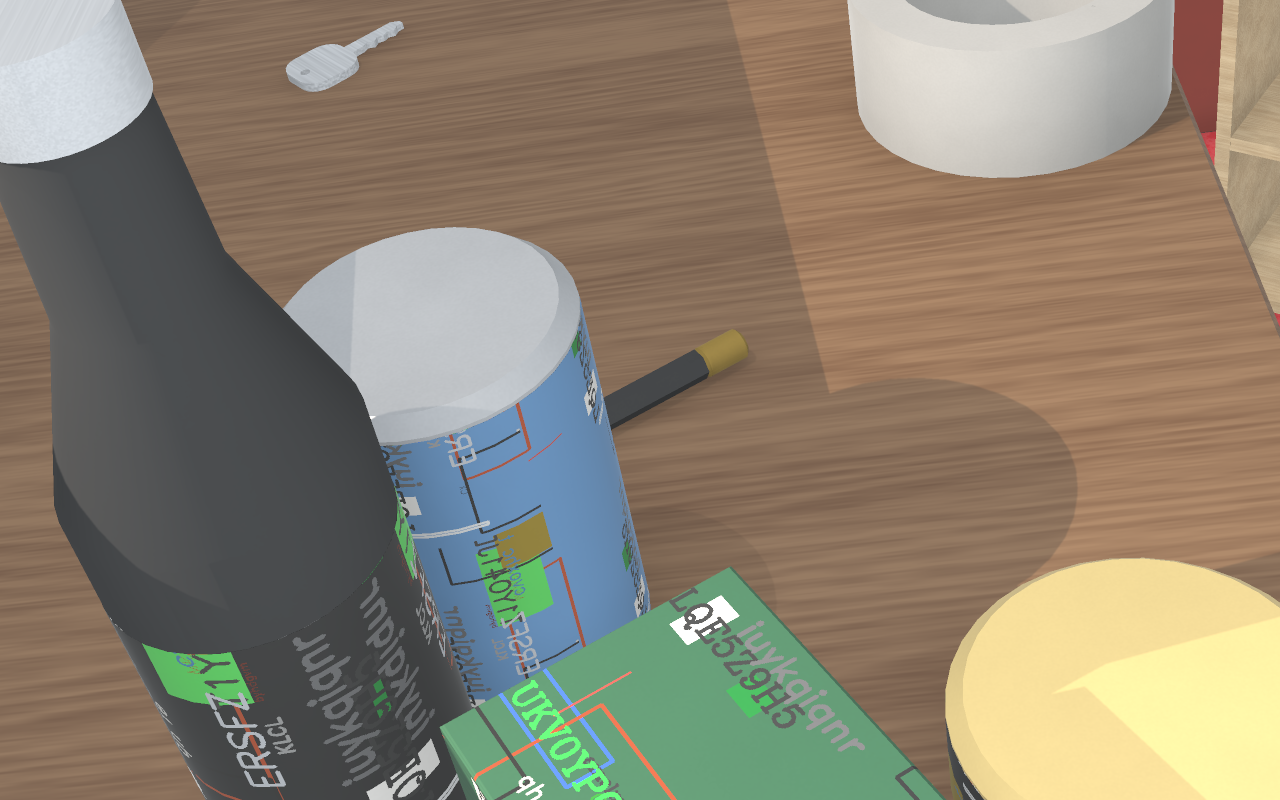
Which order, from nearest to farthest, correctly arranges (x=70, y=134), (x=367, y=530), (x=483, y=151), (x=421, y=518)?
(x=70, y=134) → (x=367, y=530) → (x=421, y=518) → (x=483, y=151)

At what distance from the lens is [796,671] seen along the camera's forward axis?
33.2 centimetres

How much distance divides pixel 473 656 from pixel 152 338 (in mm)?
150

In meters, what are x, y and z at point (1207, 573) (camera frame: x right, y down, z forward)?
(0.129, 0.039, 0.414)

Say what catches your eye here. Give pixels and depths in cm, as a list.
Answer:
- can [488, 440]: 39.0 cm

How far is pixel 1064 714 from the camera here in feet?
1.285

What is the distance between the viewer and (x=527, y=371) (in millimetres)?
391

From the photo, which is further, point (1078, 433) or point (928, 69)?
point (928, 69)

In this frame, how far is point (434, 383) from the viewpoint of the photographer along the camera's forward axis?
391 millimetres

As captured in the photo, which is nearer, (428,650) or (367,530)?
(367,530)

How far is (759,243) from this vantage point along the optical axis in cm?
59.2

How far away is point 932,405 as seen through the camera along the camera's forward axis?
52.2 cm

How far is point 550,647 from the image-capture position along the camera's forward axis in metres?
0.434

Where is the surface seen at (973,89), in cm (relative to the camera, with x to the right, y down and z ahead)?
(10.6, -9.8, 57.7)

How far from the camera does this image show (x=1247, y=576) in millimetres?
457

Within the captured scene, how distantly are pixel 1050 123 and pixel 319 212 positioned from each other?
254 mm

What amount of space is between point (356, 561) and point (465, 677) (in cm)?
10.4

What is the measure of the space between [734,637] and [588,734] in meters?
0.033
